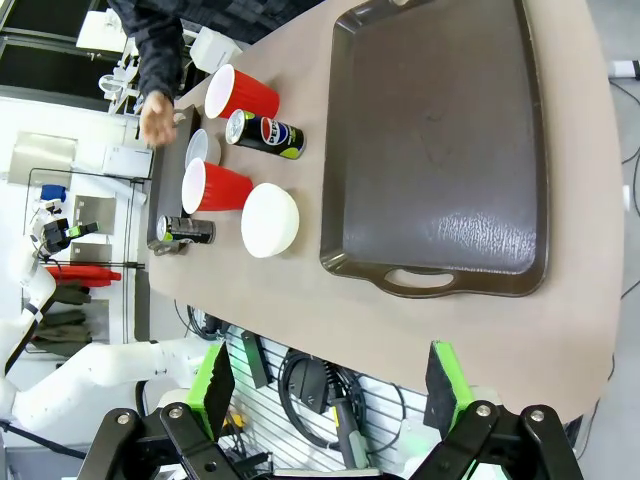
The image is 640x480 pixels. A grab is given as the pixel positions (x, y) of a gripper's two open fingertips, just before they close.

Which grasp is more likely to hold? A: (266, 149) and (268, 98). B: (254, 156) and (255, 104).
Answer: B

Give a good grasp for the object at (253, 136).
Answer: [[246, 153], [259, 108]]

